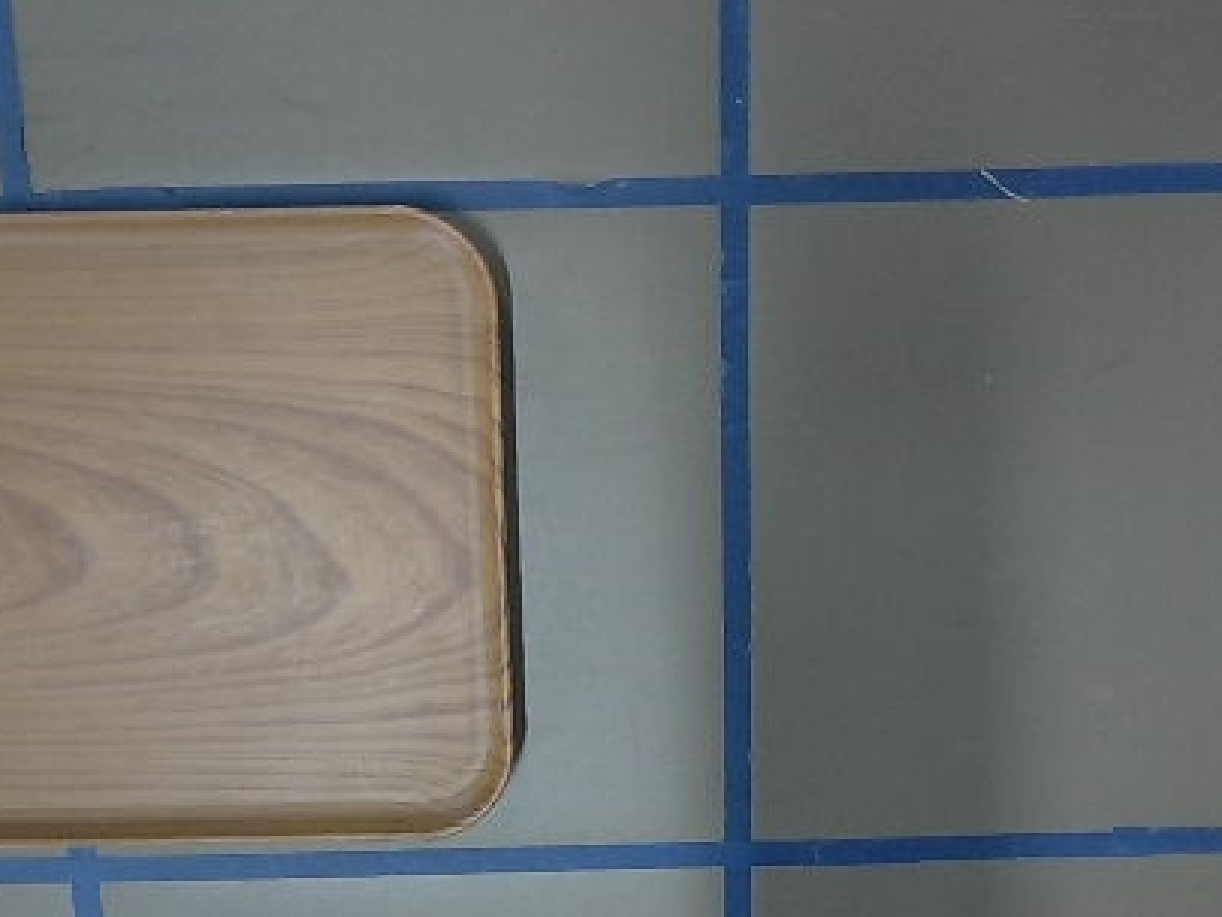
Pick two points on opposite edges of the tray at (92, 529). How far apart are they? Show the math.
Real span ~ 22.6 cm
Opposite edges: (82, 216), (95, 840)
Apparent span = sqrt((95 - 82)**2 + (840 - 216)**2) = 624 px
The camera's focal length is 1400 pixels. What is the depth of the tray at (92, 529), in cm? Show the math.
Depth = focal length * real span / apparent span = 1400 * 22.6 / 624 = 50.7 cm
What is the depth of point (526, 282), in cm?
47.8
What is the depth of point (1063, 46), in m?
0.466
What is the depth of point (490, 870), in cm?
51.9
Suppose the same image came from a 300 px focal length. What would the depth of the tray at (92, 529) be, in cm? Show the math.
Depth = focal length * real span / apparent span = 300 * 22.6 / 624 = 10.9 cm
